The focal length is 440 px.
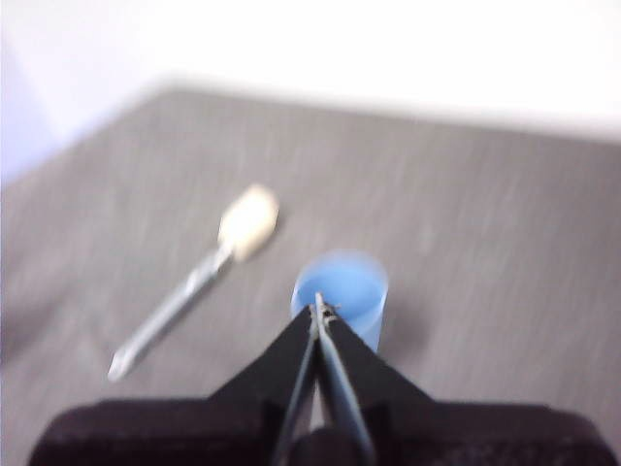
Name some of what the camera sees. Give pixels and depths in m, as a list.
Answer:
- cup (340,292): 0.410 m

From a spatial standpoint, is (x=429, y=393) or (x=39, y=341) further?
(x=39, y=341)

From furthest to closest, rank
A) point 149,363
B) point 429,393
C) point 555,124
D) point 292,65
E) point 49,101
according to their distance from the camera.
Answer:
point 49,101 > point 292,65 > point 555,124 > point 149,363 > point 429,393

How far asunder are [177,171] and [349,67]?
0.37 meters

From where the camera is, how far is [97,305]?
556 millimetres

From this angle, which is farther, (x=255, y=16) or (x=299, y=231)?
(x=255, y=16)

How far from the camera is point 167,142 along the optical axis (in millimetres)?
862

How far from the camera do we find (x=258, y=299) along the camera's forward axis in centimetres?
53.3

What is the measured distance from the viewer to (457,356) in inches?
17.41

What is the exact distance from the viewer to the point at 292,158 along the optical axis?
76.4cm

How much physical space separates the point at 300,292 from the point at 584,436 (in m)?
0.35

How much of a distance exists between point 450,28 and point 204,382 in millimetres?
627

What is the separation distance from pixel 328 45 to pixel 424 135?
9.79 inches

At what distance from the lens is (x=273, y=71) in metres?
0.91

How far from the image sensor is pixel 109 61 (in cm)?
111.4

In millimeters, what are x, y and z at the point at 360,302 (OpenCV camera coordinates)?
(38, 65, 399)

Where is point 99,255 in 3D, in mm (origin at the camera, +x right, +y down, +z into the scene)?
(-313, 35, 629)

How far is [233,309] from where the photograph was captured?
526mm
